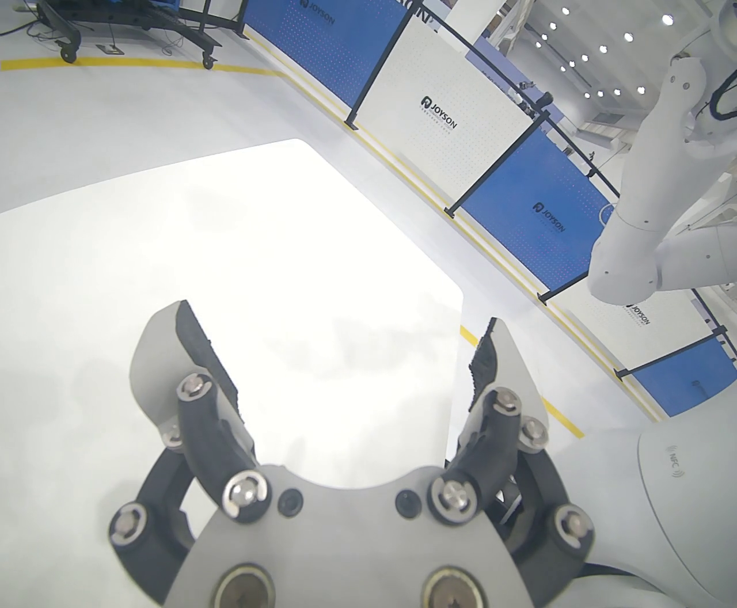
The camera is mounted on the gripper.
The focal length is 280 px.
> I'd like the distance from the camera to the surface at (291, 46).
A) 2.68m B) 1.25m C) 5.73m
A
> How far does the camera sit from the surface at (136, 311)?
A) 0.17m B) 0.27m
B
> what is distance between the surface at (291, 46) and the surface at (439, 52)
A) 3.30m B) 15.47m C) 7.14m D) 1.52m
D
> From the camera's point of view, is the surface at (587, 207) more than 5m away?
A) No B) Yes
A
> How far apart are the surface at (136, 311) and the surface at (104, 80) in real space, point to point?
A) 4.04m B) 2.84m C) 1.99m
C
